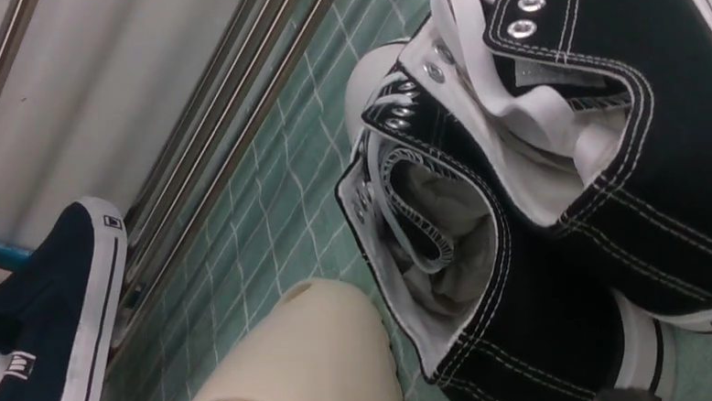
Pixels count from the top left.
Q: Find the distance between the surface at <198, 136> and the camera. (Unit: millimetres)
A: 695 mm
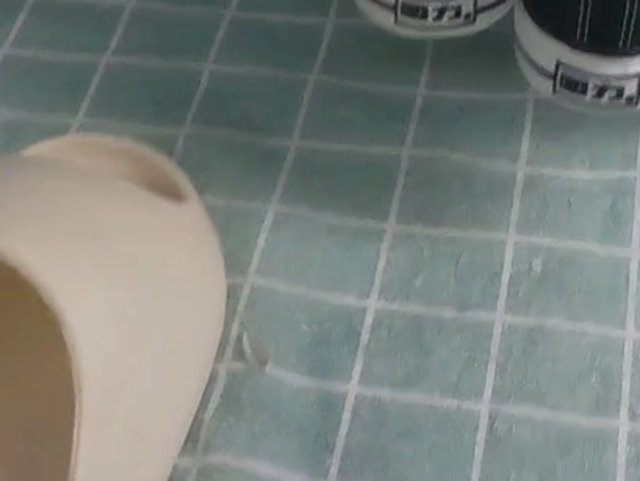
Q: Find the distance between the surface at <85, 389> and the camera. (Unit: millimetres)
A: 439 mm
